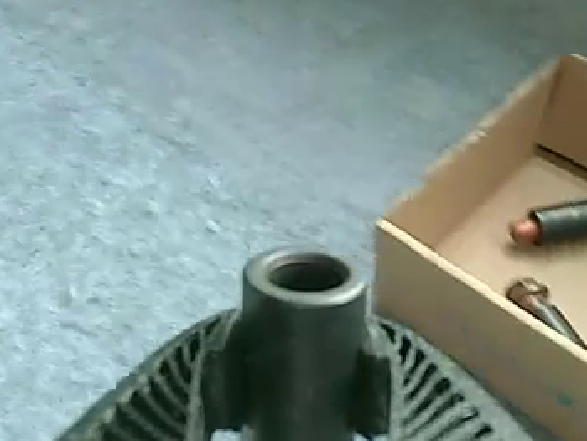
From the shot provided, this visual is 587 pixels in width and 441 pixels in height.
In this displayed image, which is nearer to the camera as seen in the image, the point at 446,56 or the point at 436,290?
the point at 436,290

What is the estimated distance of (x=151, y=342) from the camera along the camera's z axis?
0.322m

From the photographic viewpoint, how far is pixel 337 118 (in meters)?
0.417

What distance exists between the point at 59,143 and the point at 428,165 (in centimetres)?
19.6

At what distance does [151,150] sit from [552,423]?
0.790 ft

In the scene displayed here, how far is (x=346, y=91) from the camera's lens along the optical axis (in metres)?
0.434

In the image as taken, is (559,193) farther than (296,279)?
Yes

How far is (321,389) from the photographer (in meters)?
0.117

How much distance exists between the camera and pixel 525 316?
0.259 m

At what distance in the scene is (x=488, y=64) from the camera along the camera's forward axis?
0.445 meters

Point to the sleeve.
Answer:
[299,411]

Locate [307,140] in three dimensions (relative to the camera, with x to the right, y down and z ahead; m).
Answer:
(0.008, -0.043, 0.406)

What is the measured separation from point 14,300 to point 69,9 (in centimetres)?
23.9

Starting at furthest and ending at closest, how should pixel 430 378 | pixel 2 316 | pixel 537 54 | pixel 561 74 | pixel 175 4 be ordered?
1. pixel 175 4
2. pixel 537 54
3. pixel 561 74
4. pixel 2 316
5. pixel 430 378

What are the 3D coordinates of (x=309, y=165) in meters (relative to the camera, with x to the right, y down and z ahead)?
(0.008, -0.029, 0.392)

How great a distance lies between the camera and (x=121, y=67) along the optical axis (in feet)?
1.499

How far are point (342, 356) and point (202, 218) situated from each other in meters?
0.260

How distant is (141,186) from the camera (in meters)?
0.387
